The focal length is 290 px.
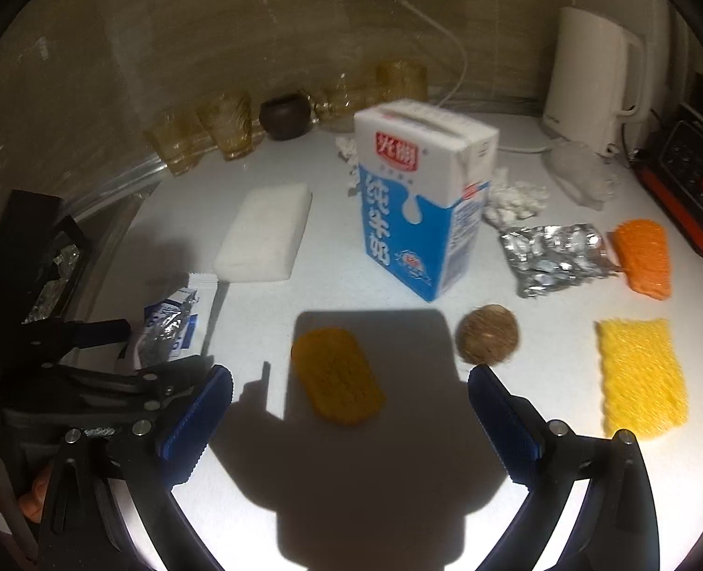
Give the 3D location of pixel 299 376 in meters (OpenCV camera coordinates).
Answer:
(-0.028, 0.049, 0.149)

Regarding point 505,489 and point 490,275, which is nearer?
point 505,489

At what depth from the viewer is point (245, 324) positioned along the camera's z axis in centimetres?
18.6

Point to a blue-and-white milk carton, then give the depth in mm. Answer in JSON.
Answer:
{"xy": [420, 199], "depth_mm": 130}

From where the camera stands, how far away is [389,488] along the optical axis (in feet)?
0.385

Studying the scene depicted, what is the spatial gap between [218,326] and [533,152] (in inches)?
16.58

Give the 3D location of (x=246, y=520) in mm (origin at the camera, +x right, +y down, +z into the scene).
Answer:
(-57, 127, 108)

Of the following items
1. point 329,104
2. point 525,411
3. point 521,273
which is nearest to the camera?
point 525,411

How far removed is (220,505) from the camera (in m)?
0.112

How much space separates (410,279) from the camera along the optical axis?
18.3cm

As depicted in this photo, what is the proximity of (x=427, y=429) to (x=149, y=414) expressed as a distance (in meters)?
0.135

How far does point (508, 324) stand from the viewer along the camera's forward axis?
0.453 feet

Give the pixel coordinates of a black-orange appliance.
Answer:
(688, 167)

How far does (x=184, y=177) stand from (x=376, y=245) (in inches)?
12.92

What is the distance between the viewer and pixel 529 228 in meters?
0.196

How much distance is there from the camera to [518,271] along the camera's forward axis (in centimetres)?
18.7

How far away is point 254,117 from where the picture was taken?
34.9 cm

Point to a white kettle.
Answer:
(591, 70)

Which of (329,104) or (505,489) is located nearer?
(505,489)

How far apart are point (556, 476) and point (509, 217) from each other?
200mm
